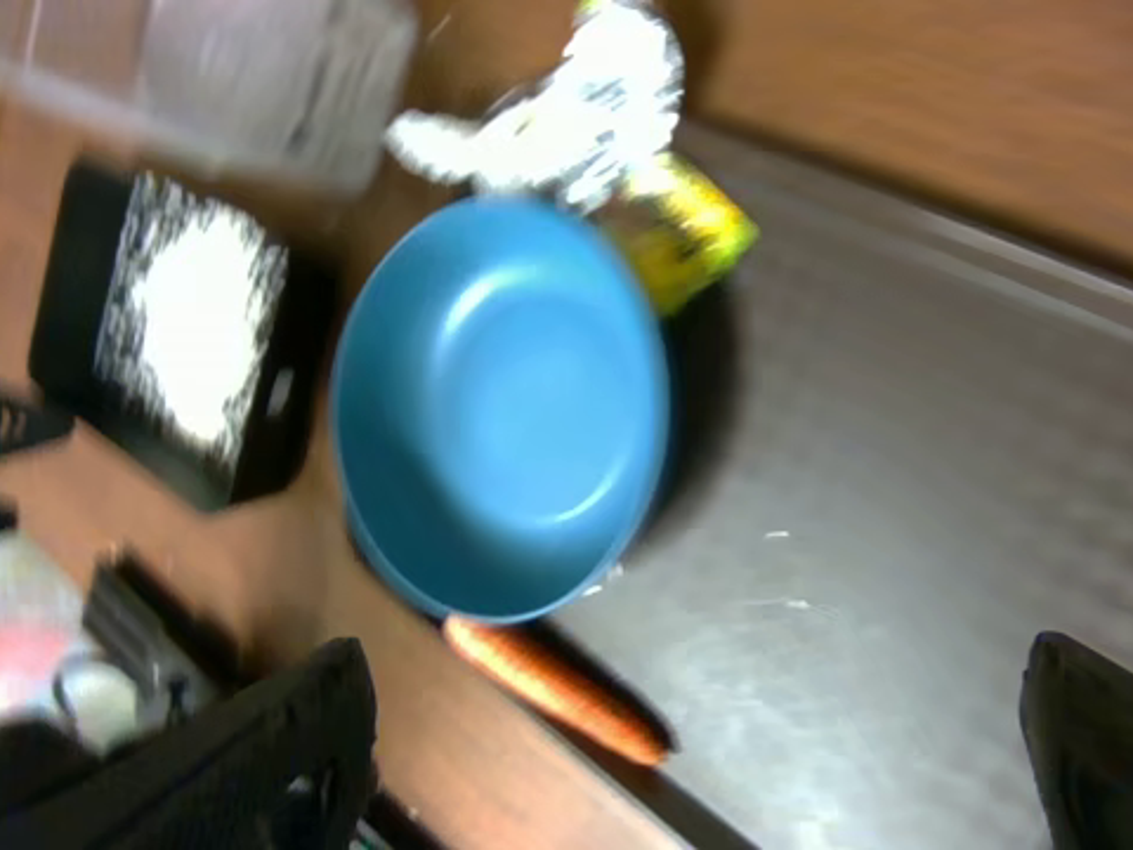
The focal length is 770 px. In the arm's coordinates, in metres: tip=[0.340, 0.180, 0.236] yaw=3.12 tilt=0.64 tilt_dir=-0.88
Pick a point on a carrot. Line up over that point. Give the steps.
Carrot: pixel (522, 664)
Spot straight below the gripper: (946, 531)
Gap right in the image ≈ -0.200 m
Gap up in the image ≈ -0.075 m
Image right, in the arm's axes = (cos(yaw), sin(yaw)) = (cos(3.12), sin(3.12)) = (-1.000, 0.022)
Image up, in the arm's axes = (-sin(yaw), cos(yaw)) = (-0.022, -1.000)
Move = gap right × image right + gap up × image up = -0.200 × (-1.000, 0.022) + (-0.075) × (-0.022, -1.000) = (0.202, 0.071) m
Target = tip + move = (0.340, 0.180) + (0.202, 0.071) = (0.542, 0.251) m
Length of the move = √(0.202² + 0.071²) = 0.214 m
Lined up before moving (within 0.02 m)? 0.214 ≥ 0.02, so no
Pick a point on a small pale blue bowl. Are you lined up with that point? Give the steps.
Small pale blue bowl: pixel (501, 388)
Spot straight below the gripper: (946, 531)
Gap right in the image ≈ -0.228 m
Gap up in the image ≈ 0.066 m
Image right, in the arm's axes = (cos(yaw), sin(yaw)) = (cos(3.12), sin(3.12)) = (-1.000, 0.022)
Image up, in the arm's axes = (-sin(yaw), cos(yaw)) = (-0.022, -1.000)
Move = gap right × image right + gap up × image up = -0.228 × (-1.000, 0.022) + 0.066 × (-0.022, -1.000) = (0.227, -0.071) m
Target = tip + move = (0.340, 0.180) + (0.227, -0.071) = (0.567, 0.109) m
Length of the move = √(0.227² + (-0.071)²) = 0.238 m
Lined up (within 0.02 m)? 0.238 ≥ 0.02, so no
